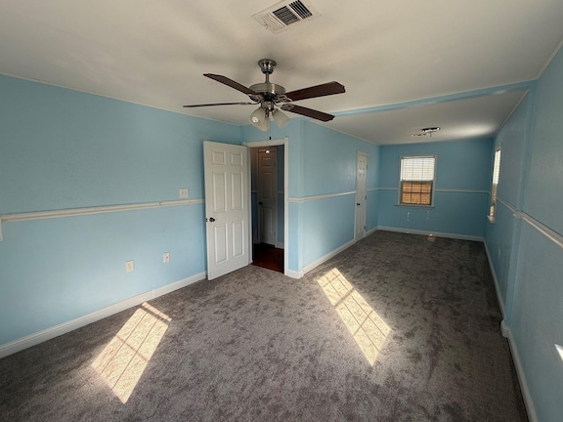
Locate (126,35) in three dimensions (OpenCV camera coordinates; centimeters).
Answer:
(-94, -107, 152)

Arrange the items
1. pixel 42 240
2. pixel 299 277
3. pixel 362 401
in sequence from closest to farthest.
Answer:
pixel 362 401 → pixel 42 240 → pixel 299 277

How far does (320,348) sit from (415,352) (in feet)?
2.70

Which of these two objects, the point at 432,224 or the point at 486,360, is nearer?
the point at 486,360

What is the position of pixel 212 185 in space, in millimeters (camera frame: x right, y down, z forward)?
(-950, -370, 3501)

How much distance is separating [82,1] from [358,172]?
4.76m

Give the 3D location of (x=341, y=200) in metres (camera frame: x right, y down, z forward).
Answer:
(1.17, -0.20, 4.65)

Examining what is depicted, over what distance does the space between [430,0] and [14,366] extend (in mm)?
3772

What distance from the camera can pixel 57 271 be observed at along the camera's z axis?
2.47 metres

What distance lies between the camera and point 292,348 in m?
2.19

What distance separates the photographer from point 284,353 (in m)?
2.14

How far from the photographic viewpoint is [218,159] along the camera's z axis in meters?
3.54

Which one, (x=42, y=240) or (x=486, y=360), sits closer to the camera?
(x=486, y=360)

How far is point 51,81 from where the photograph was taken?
2251 millimetres

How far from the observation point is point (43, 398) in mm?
1823

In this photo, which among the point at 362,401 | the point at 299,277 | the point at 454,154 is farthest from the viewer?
the point at 454,154

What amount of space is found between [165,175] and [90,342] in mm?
1858

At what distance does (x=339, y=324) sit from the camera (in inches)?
99.1

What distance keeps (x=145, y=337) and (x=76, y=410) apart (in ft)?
2.39

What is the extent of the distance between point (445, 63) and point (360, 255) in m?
3.45

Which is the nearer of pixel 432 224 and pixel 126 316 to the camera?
pixel 126 316

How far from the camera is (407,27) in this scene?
1347mm

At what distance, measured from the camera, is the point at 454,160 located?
545cm
